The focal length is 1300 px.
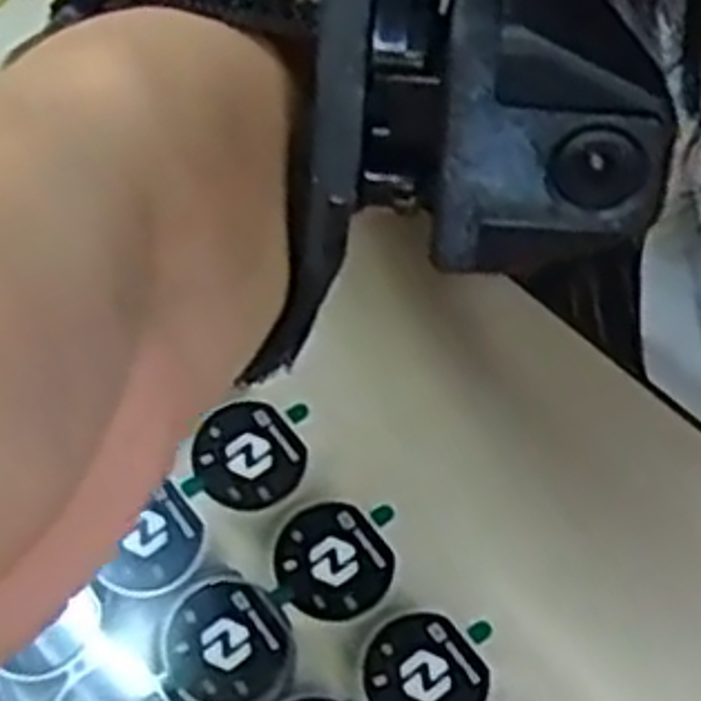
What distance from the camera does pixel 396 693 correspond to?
26.1cm

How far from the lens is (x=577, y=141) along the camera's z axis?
0.506ft

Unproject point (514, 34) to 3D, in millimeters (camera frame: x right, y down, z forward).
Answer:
(19, -36, 149)

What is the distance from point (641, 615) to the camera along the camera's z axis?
10.87 inches

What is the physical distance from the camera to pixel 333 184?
17.3 cm

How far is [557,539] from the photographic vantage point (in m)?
0.277

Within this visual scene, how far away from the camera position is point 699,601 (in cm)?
27.8

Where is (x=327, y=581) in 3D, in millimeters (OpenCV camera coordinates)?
(-5, 47, 269)

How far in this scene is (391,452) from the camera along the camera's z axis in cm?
27.9

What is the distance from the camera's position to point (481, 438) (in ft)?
0.929

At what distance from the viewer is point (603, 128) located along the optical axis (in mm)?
153
